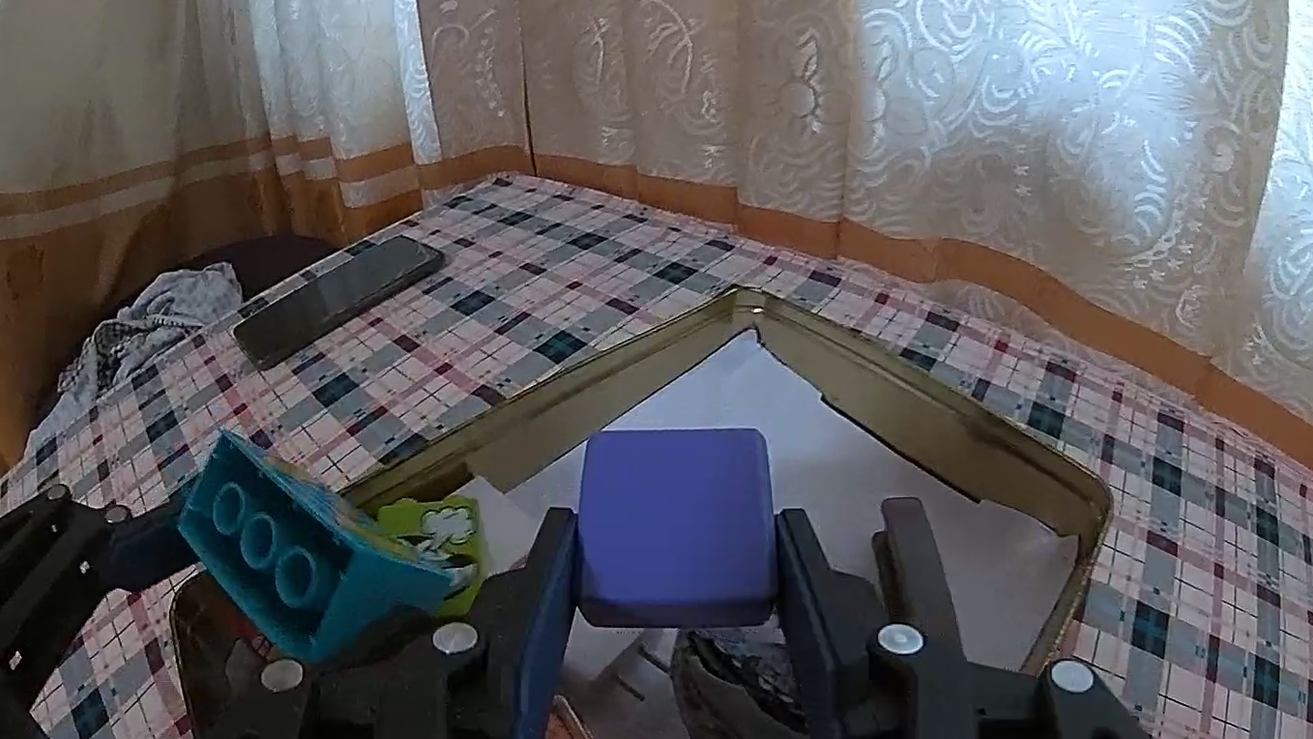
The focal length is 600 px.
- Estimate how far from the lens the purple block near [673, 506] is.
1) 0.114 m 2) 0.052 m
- 1)
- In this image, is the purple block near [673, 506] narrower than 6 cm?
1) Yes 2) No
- 1)
